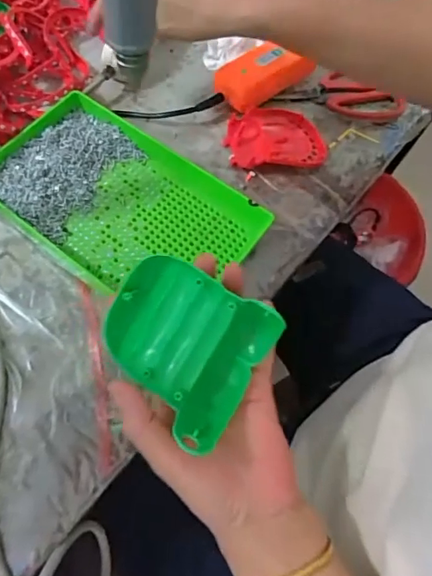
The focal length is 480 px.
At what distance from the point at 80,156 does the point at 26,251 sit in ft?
0.344

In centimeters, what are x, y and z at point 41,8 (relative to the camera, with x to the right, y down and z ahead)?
(-21.0, -33.8, 51.4)

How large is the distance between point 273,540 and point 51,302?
23.6 centimetres

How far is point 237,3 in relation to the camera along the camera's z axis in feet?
1.156

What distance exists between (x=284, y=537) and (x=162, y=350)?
0.394 ft

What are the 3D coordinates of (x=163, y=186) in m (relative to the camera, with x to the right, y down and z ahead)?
(-0.051, -0.100, 0.455)

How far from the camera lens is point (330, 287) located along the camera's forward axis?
0.647 meters

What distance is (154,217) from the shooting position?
0.440 metres

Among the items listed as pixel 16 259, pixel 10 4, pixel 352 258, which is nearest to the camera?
pixel 16 259

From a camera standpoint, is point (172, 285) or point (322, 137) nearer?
point (172, 285)

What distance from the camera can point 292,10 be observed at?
0.351 meters

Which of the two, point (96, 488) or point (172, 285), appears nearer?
point (172, 285)

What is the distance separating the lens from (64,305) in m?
0.409

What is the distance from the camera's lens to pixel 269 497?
1.012ft

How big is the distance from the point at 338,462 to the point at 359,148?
0.306 m

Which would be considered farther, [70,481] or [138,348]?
[70,481]

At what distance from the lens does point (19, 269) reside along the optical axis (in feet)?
1.360

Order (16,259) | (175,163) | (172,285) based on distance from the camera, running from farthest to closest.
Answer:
1. (175,163)
2. (16,259)
3. (172,285)

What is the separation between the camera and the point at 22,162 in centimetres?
42.5

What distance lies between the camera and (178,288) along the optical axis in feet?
1.011

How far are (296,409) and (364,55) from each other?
40.7 cm

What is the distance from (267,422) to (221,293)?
89mm

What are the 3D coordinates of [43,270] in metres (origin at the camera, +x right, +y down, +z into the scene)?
(-0.155, -0.016, 0.417)
